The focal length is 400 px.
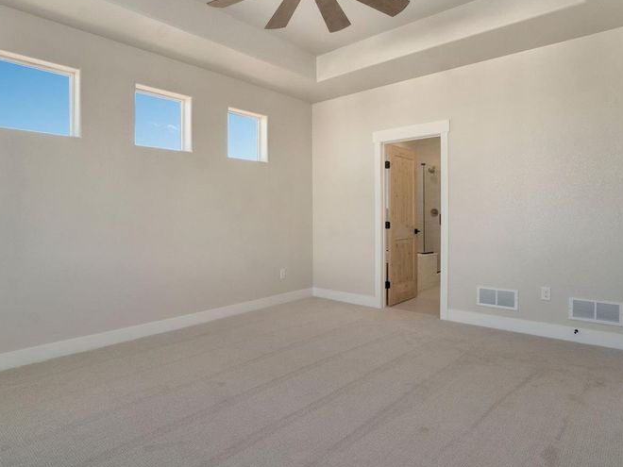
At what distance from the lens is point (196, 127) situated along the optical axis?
4516mm

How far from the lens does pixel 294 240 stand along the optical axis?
572 cm

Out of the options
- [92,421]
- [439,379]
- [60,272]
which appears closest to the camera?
[92,421]

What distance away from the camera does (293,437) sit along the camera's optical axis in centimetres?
220

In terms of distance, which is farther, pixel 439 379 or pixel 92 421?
pixel 439 379

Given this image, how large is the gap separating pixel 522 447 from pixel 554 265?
2.36 metres

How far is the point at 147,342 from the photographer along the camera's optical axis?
3889 millimetres

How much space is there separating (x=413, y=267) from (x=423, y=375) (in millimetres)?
3159

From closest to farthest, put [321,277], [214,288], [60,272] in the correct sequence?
[60,272], [214,288], [321,277]

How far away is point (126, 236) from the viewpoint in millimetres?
3961

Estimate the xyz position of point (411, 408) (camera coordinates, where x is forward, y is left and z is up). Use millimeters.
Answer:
(2500, -616, -1075)

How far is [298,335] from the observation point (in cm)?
405

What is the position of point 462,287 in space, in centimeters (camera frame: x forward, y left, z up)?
(449, -169, -60)

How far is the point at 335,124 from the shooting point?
567cm

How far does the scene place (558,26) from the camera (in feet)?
11.3

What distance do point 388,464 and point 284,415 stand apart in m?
0.73

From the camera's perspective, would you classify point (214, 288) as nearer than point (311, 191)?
Yes

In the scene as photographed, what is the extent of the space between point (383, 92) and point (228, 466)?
14.8 ft

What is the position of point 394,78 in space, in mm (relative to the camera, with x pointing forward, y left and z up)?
(4818, -1000, 1870)

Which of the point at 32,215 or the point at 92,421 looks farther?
the point at 32,215

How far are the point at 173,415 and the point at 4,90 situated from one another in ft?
9.56

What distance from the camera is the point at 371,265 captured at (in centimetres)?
535

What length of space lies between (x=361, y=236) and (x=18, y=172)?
3752mm
